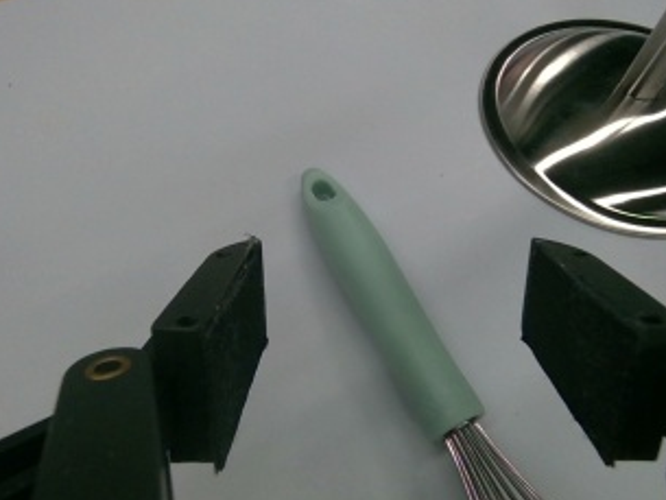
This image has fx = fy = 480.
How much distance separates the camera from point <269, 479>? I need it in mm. 171 millimetres
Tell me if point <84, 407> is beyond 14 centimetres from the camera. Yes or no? no
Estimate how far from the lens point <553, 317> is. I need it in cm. 9.0 centimetres
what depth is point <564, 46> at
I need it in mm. 260 millimetres
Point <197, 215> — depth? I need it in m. 0.225 metres
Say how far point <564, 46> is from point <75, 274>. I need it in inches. 10.9 inches
